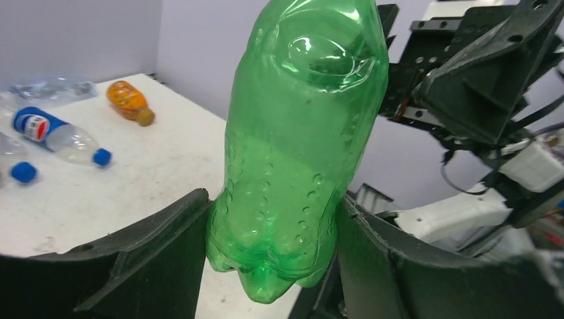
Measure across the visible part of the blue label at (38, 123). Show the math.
True size: about 5.5 cm
Opposite edges: (31, 139), (45, 112)
Apparent size = sqrt((45 - 31)^2 + (139 - 112)^2) = 30 px
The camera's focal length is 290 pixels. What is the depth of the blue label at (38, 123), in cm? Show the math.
Depth = focal length * true size / apparent size = 290 * 5.5 / 30 = 53.2 cm
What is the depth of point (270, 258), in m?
0.116
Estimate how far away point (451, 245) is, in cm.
71.6
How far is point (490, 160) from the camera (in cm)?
32.6
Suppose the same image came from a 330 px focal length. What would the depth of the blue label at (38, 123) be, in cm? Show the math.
Depth = focal length * true size / apparent size = 330 * 5.5 / 30 = 60.5 cm
